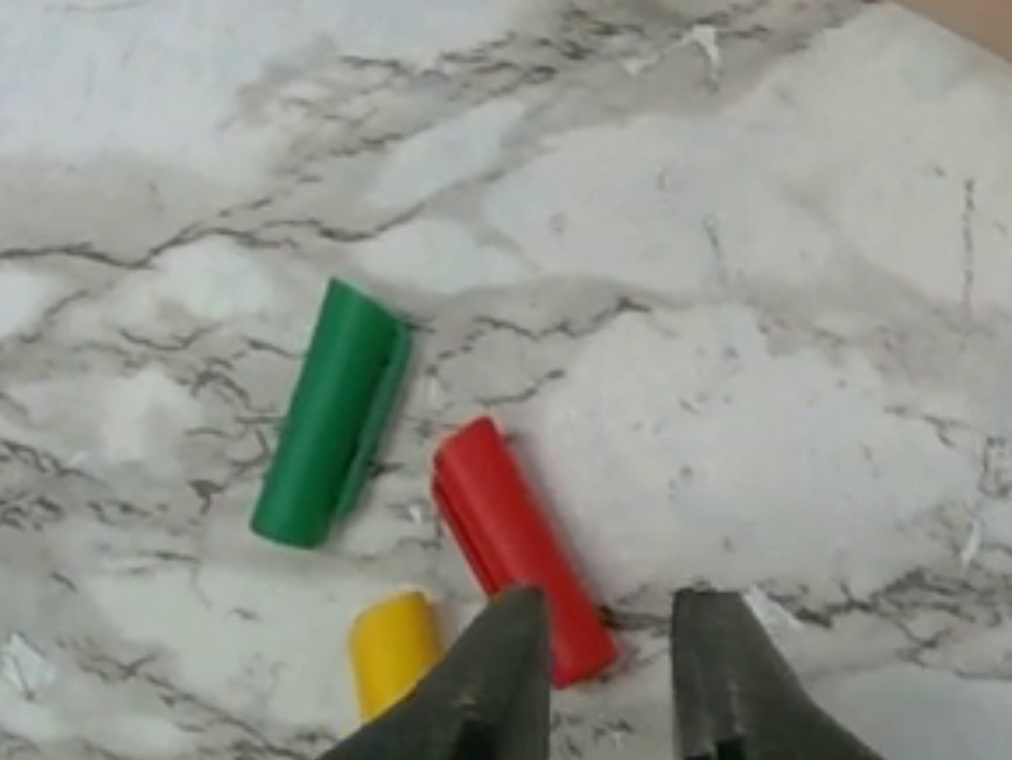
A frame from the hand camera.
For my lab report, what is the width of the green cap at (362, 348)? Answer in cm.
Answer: 1.4
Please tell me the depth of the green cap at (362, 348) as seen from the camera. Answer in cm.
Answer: 21.4
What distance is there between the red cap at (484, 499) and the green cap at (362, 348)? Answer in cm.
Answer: 3.2
